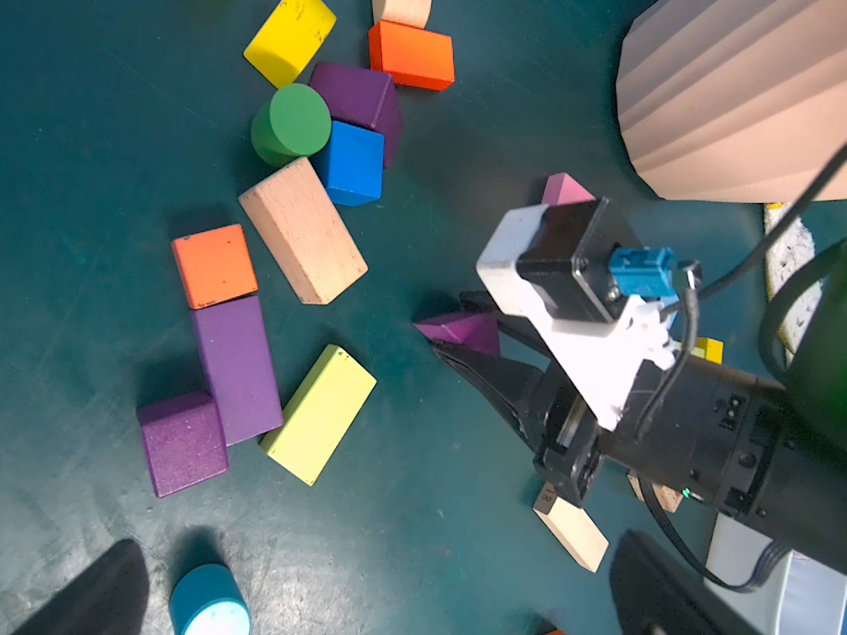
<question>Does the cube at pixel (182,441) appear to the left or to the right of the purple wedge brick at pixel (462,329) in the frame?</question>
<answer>left</answer>
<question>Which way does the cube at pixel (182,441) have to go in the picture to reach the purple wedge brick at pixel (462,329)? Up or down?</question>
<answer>up</answer>
